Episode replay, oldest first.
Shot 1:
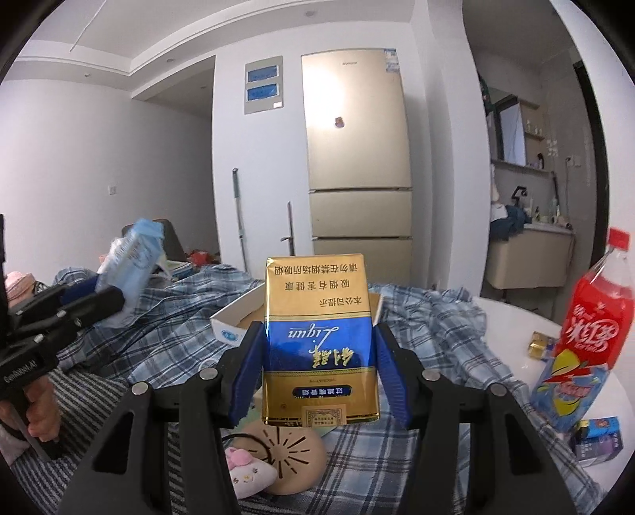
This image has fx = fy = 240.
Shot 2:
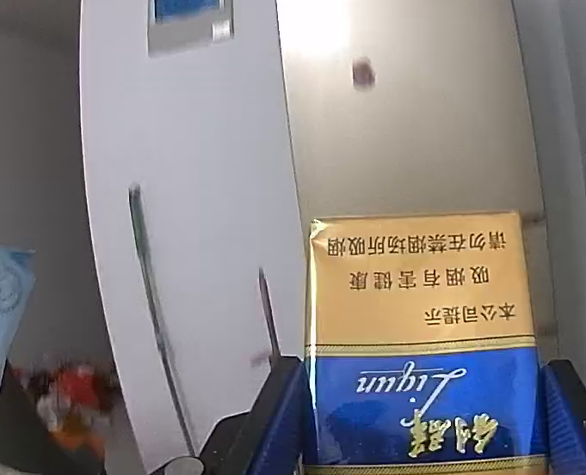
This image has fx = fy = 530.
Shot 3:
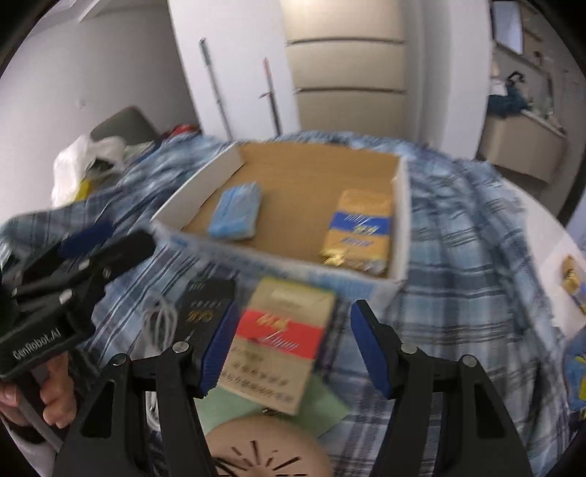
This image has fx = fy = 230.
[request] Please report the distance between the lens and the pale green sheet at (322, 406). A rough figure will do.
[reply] 12 cm
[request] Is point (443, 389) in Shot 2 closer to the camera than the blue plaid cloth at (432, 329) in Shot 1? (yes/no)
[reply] yes
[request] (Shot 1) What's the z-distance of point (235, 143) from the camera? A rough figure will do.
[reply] 170 cm
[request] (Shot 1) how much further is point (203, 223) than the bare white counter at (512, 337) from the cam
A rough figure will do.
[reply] 303 cm
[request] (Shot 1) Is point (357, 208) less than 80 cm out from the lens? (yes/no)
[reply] no
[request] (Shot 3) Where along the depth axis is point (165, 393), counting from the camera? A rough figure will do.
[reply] 5 cm
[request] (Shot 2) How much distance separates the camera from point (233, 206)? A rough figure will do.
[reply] 171 cm
